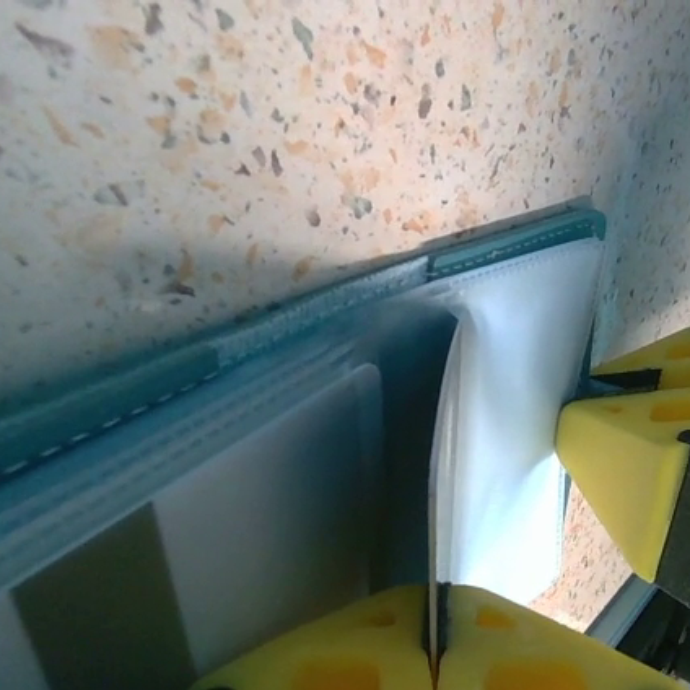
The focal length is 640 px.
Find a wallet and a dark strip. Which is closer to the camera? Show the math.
Wallet: pixel (347, 446), depth ≈ 9.8 cm
Dark strip: pixel (100, 617), depth ≈ 6.8 cm
Comparison: 6.8 < 9.8
Closer to the camera: dark strip
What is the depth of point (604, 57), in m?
0.127
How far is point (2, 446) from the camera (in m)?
0.062
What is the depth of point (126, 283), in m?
0.067
